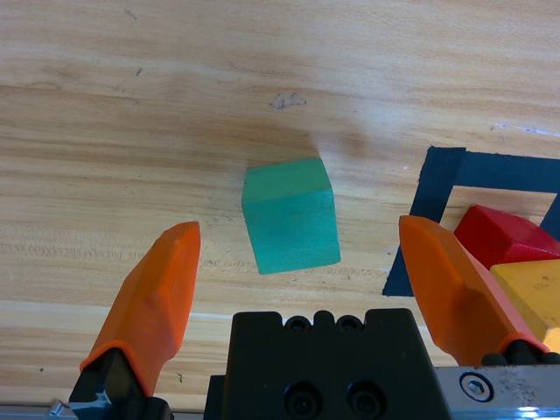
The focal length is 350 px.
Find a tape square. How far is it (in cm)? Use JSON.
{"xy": [437, 210], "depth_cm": 19.9}
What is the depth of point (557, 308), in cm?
14.1
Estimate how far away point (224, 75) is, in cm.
16.2
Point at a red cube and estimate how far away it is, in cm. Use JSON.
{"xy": [503, 241], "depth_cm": 17.0}
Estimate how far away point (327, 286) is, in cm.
22.5
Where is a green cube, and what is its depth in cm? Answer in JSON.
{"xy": [290, 215], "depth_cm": 15.2}
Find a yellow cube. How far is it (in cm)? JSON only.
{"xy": [529, 297], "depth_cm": 14.7}
